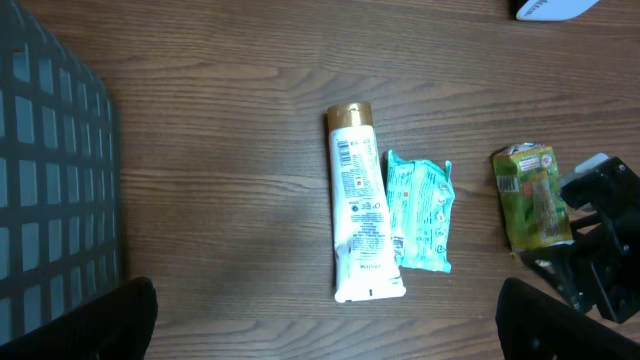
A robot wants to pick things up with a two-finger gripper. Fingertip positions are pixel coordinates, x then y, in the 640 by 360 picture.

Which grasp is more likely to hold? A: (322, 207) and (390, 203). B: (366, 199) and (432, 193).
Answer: A

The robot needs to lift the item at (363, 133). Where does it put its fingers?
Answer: [[323, 206], [388, 198]]

